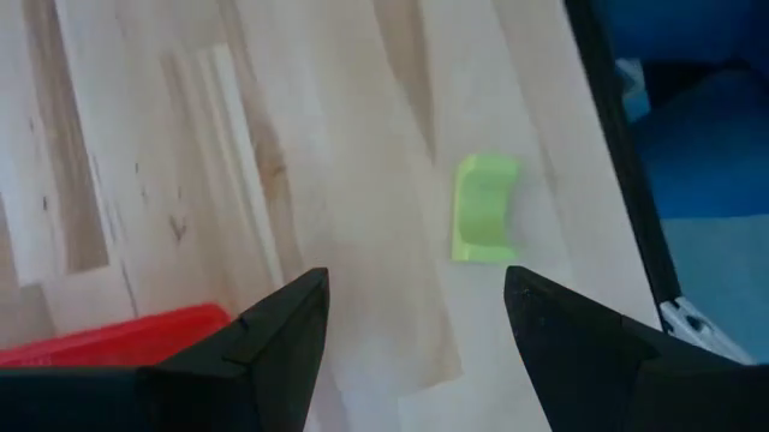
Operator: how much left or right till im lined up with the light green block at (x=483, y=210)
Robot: That's 49 millimetres right.
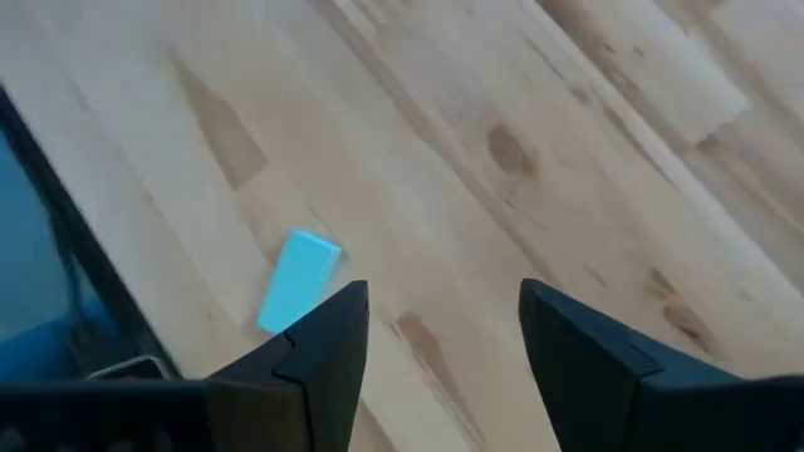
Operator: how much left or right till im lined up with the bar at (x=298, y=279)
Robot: That's 76 millimetres left.
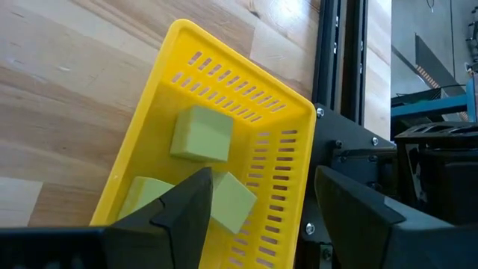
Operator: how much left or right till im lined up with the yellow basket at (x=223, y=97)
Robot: That's 25 millimetres left.
